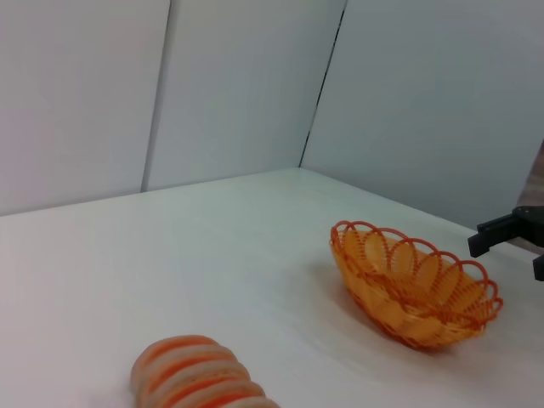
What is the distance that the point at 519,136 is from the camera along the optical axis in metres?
0.797

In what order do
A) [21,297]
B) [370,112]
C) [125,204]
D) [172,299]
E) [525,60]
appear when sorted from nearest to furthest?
1. [21,297]
2. [172,299]
3. [125,204]
4. [525,60]
5. [370,112]

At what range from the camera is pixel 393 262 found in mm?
530

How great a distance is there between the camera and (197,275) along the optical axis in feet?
1.478

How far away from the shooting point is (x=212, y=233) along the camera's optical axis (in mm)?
550

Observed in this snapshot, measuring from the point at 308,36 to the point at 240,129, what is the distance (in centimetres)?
20.3

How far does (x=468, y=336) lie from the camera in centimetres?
40.1

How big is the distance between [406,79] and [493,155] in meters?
0.185

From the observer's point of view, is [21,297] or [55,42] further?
[55,42]

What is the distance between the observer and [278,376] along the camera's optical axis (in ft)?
1.125

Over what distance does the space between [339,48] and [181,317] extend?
0.674 metres

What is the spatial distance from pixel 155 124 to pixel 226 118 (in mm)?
142

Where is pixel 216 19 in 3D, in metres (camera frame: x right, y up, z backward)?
(-0.059, 0.223, -0.621)

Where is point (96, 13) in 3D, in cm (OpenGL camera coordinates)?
(-15.5, 17.6, -47.6)

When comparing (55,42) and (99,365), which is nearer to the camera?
(99,365)

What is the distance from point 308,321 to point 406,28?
0.611m

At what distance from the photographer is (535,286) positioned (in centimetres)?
64.4

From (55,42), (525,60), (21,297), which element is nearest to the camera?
(21,297)

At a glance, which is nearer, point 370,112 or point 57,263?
point 57,263

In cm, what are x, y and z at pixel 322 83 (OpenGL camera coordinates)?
(10.2, 22.3, -94.0)

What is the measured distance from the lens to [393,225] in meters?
0.745

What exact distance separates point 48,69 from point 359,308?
13.59 inches

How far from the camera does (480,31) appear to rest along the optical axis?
0.799 meters
